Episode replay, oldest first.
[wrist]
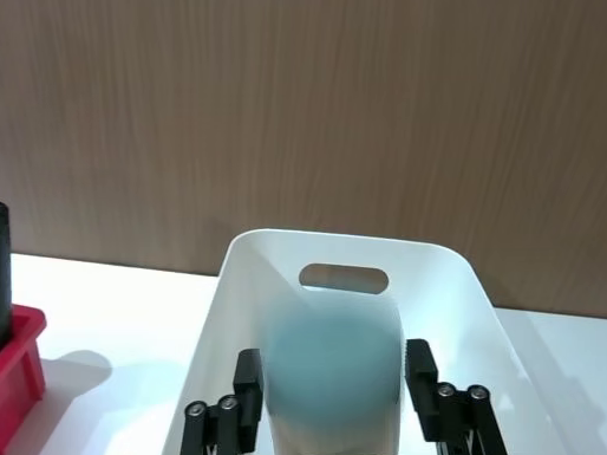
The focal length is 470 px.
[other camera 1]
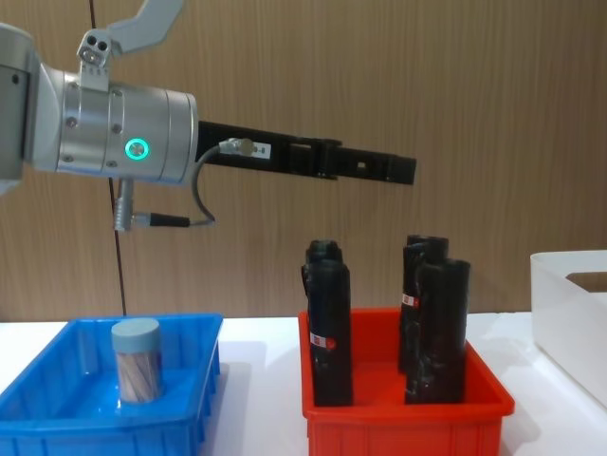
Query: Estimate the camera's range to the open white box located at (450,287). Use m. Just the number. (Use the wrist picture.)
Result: 0.381
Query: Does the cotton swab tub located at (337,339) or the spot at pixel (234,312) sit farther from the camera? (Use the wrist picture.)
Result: spot at pixel (234,312)
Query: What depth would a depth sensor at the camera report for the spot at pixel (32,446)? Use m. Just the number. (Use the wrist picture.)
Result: 0.336
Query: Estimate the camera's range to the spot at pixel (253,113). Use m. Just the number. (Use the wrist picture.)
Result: 0.428
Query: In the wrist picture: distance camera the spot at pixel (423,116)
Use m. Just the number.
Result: 0.412
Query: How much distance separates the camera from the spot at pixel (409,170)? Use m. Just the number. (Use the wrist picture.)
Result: 0.440
